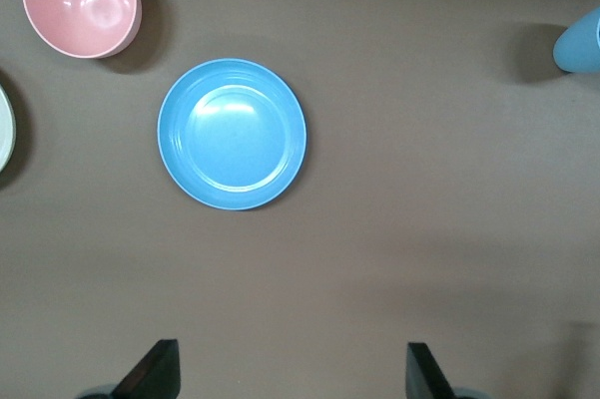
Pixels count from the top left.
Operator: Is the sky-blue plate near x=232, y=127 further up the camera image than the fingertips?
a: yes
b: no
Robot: a
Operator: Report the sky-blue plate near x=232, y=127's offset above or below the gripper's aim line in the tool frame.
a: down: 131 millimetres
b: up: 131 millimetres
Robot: b
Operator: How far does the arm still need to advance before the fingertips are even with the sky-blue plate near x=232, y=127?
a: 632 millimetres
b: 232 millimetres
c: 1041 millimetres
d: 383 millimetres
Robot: d
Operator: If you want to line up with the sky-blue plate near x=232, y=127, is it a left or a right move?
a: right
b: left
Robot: b
